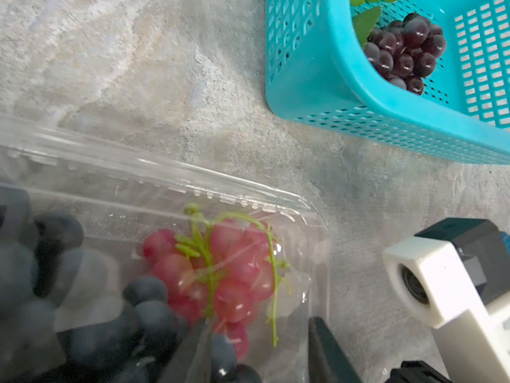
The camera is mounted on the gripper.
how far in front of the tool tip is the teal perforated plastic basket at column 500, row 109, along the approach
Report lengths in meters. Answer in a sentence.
To be level with the teal perforated plastic basket at column 500, row 109, the gripper must still advance 0.260m.
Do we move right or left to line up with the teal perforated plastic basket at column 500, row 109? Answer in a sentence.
The teal perforated plastic basket at column 500, row 109 lies to the gripper's right.
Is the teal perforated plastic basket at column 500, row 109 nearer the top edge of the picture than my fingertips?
Yes.
